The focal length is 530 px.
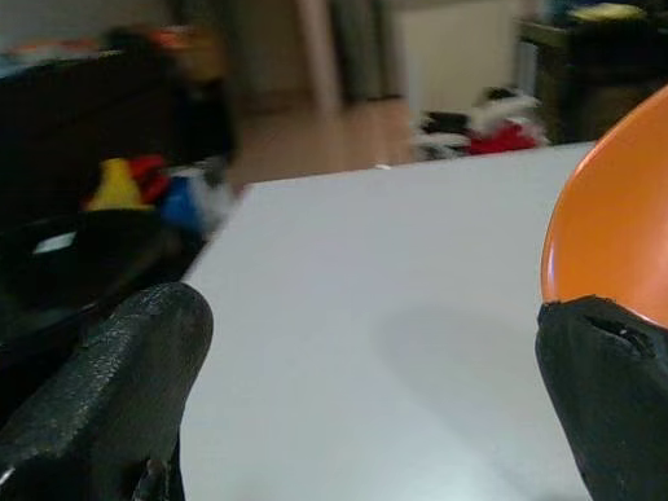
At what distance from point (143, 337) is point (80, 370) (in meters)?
0.010

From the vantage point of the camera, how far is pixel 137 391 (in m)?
0.069

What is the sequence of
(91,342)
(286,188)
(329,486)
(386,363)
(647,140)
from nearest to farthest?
1. (91,342)
2. (647,140)
3. (329,486)
4. (386,363)
5. (286,188)

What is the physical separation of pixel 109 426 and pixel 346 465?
9.12 inches

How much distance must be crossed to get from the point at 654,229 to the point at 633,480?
15.6cm

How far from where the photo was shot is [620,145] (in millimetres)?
206

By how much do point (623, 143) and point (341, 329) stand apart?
227 millimetres

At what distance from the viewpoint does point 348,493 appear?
256 millimetres

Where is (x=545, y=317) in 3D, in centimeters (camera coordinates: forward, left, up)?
(10.1, -4.0, -1.3)

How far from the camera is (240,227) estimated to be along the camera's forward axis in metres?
0.597

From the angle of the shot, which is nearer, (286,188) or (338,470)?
(338,470)

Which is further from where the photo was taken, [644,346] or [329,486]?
[329,486]

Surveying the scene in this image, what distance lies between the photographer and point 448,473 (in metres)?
0.256

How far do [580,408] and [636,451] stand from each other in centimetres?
1.5

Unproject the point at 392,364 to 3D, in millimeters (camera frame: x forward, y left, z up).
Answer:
(337, -37, -73)

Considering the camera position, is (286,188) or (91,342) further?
(286,188)

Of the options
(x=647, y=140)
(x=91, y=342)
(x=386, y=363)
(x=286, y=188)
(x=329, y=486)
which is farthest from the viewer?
(x=286, y=188)

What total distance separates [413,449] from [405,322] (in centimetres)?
11.6

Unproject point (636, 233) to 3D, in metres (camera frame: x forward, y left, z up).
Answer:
(0.202, -0.114, 0.006)

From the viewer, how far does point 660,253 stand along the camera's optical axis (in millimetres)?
199

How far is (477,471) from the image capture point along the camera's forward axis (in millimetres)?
254

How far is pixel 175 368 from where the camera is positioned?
0.084m

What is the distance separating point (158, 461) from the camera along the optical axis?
0.250ft
